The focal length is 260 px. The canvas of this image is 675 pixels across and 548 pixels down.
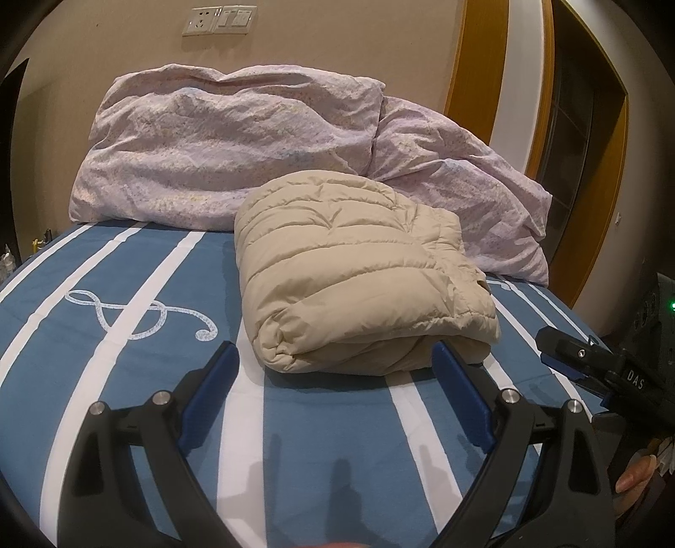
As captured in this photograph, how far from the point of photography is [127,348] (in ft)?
0.536

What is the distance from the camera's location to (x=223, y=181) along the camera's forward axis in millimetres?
396

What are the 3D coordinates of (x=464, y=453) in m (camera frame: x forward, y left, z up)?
(0.149, -0.100, -0.140)

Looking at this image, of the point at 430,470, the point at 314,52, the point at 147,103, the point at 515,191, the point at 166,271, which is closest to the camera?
the point at 430,470

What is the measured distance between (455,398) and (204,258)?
340 millimetres

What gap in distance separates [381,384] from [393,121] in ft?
1.601

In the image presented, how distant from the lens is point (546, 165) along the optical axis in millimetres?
937

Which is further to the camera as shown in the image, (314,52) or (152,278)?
(314,52)

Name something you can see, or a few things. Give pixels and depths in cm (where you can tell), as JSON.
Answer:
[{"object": "duvet", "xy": [236, 147], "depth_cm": 38.7}, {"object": "jacket", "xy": [358, 274], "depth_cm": 19.2}, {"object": "socket plate", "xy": [220, 20]}, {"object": "white treble clef", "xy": [135, 313], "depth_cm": 20.0}, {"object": "sheet", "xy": [320, 438], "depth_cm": 15.2}]

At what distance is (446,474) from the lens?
0.133 metres

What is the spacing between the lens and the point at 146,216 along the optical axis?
357 mm

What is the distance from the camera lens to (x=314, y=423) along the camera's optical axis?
0.162 m

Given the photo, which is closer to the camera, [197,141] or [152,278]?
[152,278]

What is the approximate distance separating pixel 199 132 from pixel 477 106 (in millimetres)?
666

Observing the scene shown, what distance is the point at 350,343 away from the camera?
0.186 meters

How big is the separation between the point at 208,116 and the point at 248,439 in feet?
1.561

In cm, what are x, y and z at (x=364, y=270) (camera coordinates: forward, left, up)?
(19.5, -2.1, 0.3)

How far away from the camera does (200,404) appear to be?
0.069 meters
